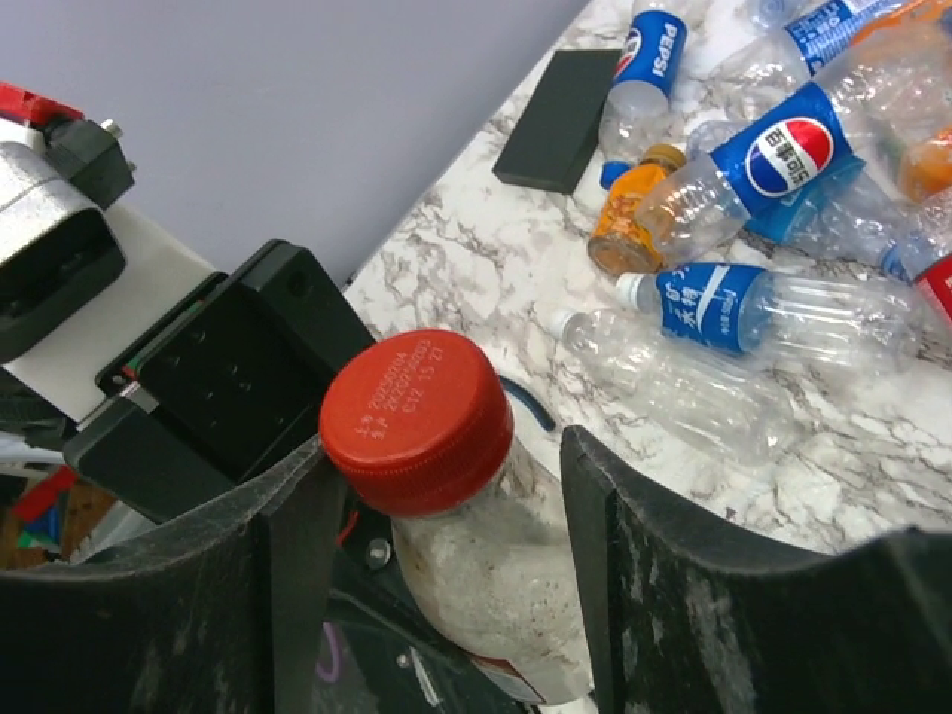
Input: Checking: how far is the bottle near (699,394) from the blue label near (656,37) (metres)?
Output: Approximately 0.337 metres.
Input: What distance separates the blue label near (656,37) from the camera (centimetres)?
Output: Approximately 53.7 centimetres.
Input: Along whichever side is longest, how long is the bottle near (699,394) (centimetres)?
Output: Approximately 22.1 centimetres.
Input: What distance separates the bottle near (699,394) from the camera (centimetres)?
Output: Approximately 45.6 centimetres.
